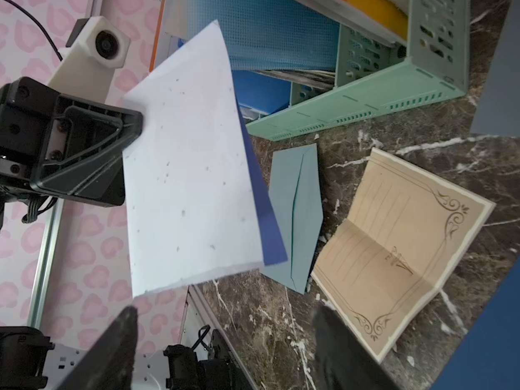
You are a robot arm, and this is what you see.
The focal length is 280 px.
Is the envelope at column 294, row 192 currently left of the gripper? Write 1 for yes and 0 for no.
0
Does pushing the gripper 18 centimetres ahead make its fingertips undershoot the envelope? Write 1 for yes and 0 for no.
1
